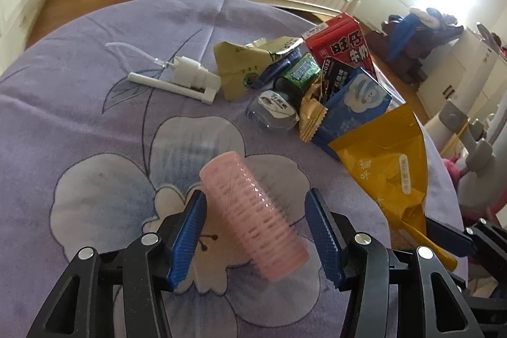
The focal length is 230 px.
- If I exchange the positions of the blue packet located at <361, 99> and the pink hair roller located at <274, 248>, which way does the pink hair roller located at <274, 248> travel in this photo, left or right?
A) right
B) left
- A
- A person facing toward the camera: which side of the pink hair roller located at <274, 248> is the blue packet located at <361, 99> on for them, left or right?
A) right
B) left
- B
